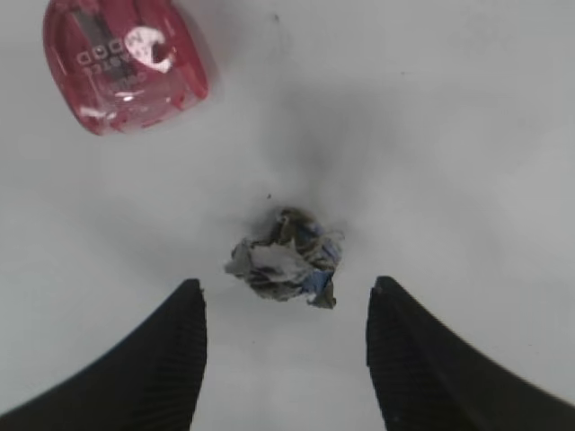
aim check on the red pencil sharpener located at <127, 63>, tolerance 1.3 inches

no

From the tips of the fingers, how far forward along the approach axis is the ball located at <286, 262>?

0.3 inches along the approach axis.

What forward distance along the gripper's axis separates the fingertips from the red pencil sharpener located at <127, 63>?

Still 0.9 inches.

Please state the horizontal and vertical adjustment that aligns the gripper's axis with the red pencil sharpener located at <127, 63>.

To line the gripper up with the red pencil sharpener located at <127, 63> in its own frame, it should move 1.6 inches to the left and 2.3 inches up.

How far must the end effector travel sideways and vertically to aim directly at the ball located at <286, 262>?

Roughly 0.0 inches to the right and 0.2 inches up.

